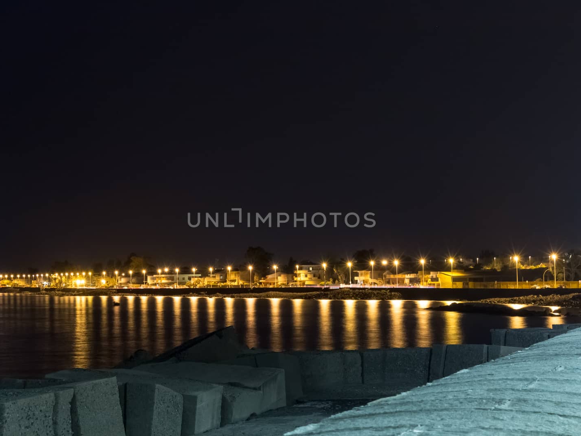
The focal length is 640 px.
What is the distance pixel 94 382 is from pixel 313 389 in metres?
5.65

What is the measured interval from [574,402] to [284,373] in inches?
280

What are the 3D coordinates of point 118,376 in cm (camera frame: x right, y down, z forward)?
(-214, 196, 796)

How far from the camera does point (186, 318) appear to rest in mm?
57824

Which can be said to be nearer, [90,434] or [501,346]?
[90,434]

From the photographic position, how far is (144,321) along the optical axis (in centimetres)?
5474

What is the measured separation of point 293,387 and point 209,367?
177 centimetres

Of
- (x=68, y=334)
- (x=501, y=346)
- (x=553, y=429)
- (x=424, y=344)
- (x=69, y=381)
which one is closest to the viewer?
(x=553, y=429)

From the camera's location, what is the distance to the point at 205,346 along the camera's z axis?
11789 millimetres

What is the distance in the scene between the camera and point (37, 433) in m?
5.47

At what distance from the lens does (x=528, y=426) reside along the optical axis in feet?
9.03

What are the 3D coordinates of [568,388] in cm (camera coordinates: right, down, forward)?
(153, 94, 358)

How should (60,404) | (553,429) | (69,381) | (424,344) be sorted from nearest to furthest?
(553,429)
(60,404)
(69,381)
(424,344)

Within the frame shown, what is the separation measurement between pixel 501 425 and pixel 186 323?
49.0 metres

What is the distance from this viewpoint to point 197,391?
7.44 m

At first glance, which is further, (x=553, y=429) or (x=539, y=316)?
(x=539, y=316)

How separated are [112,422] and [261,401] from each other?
291cm

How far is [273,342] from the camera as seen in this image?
35.6 meters

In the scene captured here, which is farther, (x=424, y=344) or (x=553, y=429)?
(x=424, y=344)

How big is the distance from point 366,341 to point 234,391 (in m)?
26.8

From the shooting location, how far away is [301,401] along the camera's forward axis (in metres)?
10.4

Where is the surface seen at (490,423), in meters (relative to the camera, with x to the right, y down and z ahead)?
(0.87, 0.89, 2.81)

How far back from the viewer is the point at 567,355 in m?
5.30
